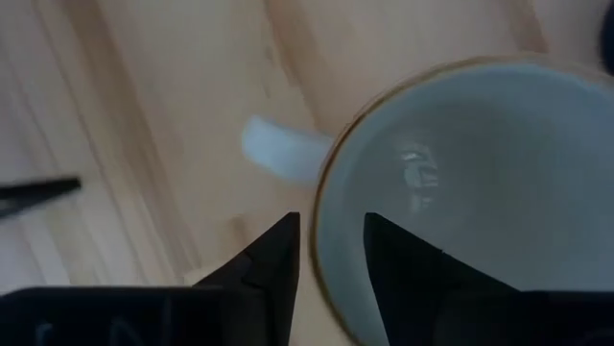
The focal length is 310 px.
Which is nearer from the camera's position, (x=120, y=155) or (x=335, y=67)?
(x=335, y=67)

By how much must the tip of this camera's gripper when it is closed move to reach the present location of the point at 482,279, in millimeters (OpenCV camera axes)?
(24, 1, -48)

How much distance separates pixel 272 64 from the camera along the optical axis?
20.3cm

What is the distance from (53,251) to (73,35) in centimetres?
16.9

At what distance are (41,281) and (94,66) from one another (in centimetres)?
17.9

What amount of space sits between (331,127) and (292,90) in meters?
0.035

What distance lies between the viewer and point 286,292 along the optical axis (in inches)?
3.00

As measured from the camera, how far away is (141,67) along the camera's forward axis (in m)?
0.219

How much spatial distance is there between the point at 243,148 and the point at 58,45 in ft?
0.534

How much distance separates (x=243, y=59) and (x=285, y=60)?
2.9cm

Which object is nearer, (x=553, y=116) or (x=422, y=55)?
(x=553, y=116)

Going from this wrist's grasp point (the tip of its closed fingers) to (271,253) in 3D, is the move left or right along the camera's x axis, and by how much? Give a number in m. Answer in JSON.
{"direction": "left", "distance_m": 0.019}

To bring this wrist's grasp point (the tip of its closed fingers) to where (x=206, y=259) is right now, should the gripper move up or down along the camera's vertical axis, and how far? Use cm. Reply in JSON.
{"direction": "down", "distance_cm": 4.1}

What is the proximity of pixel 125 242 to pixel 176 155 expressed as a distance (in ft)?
0.265

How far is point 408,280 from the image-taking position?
7.0cm

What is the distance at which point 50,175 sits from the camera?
0.789ft

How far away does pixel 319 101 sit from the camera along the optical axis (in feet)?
0.659

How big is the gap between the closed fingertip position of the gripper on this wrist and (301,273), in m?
0.116

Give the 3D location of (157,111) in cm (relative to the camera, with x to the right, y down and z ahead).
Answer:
(-10.8, -4.6, 22.0)

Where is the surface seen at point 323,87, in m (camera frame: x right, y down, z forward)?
(0.009, -0.056, 0.200)

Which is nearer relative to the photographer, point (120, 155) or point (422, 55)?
point (422, 55)

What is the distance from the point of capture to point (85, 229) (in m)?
0.240

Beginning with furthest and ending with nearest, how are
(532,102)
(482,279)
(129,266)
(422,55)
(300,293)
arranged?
(129,266)
(300,293)
(422,55)
(532,102)
(482,279)

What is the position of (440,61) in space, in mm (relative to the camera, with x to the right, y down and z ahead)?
(80, -69, 187)

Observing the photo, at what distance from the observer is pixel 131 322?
3.5cm

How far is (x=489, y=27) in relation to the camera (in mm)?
181

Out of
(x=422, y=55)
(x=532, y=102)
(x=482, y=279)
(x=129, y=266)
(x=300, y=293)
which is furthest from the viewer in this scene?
(x=129, y=266)
